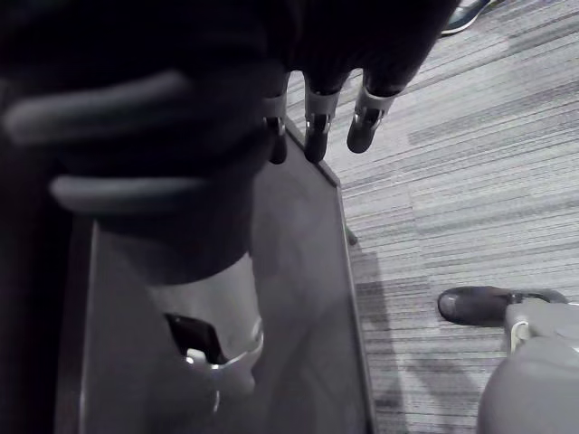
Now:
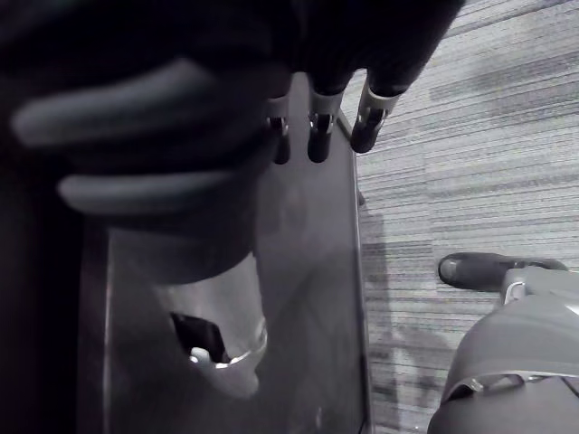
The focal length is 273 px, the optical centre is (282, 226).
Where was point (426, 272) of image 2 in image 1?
[426, 309]
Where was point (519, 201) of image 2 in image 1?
[507, 233]
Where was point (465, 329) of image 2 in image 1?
[474, 370]
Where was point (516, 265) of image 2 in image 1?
[514, 298]
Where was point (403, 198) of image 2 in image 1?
[394, 236]
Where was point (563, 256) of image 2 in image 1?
[559, 285]
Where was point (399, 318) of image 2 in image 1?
[404, 361]
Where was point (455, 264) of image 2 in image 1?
[454, 299]
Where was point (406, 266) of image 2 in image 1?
[405, 304]
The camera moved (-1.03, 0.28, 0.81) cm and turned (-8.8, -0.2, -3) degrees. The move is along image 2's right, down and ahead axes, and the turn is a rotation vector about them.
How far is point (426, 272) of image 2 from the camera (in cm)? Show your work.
Match in image 1: (426, 309)
Lens distortion: small
Corrected for the turn = (426, 309) rotated by (8.8, 0.2, 3) degrees = (419, 272)
Parallax in x = 419 - 426 = -7 px, too small to triangulate
Depth by eye ~ 55.8 cm
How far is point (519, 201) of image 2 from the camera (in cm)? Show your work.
Match in image 1: (507, 233)
Lens distortion: small
Corrected for the turn = (507, 233) rotated by (8.8, 0.2, 3) degrees = (510, 203)
Parallax in x = 510 - 519 = -9 px, too small to triangulate
Depth by eye ~ 50.6 cm
